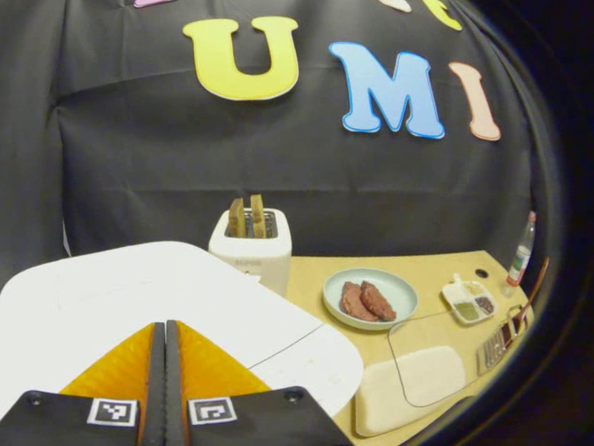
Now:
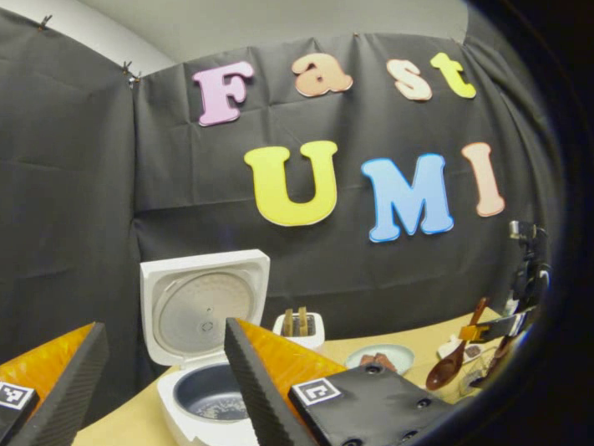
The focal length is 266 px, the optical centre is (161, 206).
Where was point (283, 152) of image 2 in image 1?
[230, 24]
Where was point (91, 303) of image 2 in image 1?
[4, 210]
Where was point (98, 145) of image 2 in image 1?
[16, 34]
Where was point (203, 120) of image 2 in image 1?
[139, 2]
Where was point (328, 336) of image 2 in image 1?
[296, 247]
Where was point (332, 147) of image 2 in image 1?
[291, 24]
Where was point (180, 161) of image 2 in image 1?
[108, 42]
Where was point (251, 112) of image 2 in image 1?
out of view
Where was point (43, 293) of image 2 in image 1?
out of view
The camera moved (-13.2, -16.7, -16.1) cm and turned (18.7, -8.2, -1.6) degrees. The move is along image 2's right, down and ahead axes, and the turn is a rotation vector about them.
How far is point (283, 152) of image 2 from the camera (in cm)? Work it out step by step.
Same point in image 1: (230, 24)
Lens distortion: too large to triangulate
Estimated depth ≈ 89.5 cm
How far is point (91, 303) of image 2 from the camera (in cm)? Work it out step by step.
Same point in image 1: (4, 210)
Lens distortion: too large to triangulate
Estimated depth ≈ 94.3 cm
